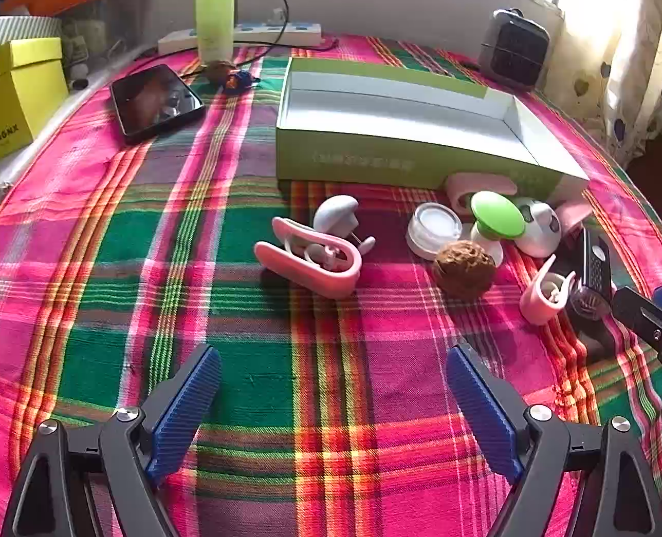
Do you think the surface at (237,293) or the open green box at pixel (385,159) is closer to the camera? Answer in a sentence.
The surface at (237,293) sits closer.

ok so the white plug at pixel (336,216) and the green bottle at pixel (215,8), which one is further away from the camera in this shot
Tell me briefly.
Looks like the green bottle.

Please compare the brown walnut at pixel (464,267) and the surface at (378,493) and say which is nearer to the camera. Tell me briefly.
the surface at (378,493)

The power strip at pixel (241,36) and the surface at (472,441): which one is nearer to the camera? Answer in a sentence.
It looks like the surface at (472,441) is nearer.

